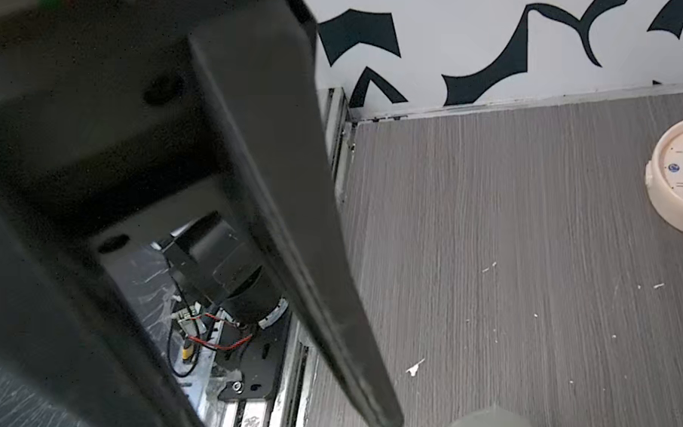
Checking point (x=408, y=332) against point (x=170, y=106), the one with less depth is point (x=170, y=106).
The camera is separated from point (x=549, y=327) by 17.5 inches.
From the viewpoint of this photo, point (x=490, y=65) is 26.1 inches away.
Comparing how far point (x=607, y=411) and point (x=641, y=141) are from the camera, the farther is point (x=641, y=141).
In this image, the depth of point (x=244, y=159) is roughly 4.0 inches.
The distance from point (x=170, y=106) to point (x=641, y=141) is 21.9 inches.
